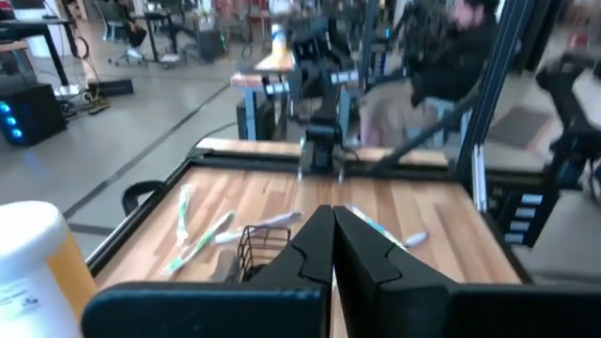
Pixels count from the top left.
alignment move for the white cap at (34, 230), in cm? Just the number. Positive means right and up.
(-28.0, -10.3)
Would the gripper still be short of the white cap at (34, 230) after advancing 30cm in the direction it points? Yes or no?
No
